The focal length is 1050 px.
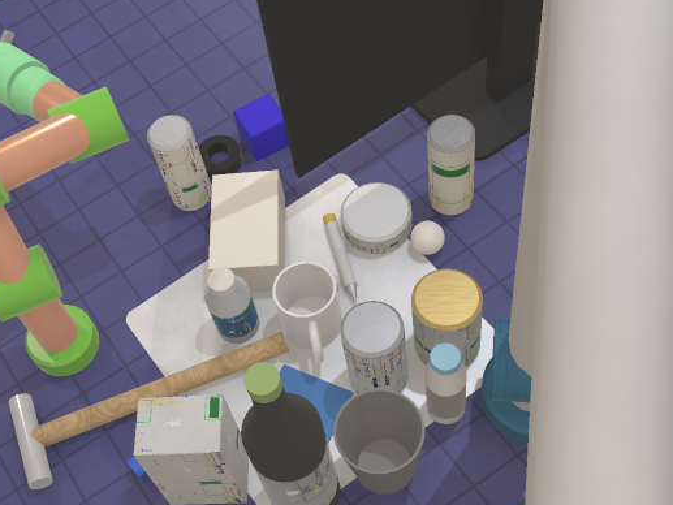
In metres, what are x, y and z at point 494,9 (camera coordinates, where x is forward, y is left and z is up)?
(1.232, -0.181, 0.279)

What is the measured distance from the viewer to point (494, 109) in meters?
1.35

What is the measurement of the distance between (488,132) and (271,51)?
14.87 inches

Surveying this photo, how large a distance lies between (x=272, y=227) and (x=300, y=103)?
0.521 ft

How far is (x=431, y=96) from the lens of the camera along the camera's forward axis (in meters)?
1.37

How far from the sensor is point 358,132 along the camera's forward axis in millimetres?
1254

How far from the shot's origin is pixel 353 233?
48.92 inches

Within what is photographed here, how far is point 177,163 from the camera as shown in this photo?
4.055ft

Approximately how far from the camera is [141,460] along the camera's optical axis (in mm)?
1001

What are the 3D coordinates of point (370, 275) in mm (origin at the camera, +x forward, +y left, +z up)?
(1249, -40, -27)

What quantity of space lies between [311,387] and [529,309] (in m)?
0.33

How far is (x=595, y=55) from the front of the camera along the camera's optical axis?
496mm

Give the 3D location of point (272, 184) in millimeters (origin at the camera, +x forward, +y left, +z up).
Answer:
(1258, 77, 82)

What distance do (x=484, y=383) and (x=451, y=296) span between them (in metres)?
0.11

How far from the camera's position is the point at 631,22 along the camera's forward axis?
49.5 centimetres

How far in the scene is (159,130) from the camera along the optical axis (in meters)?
1.23

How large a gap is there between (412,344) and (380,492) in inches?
7.14
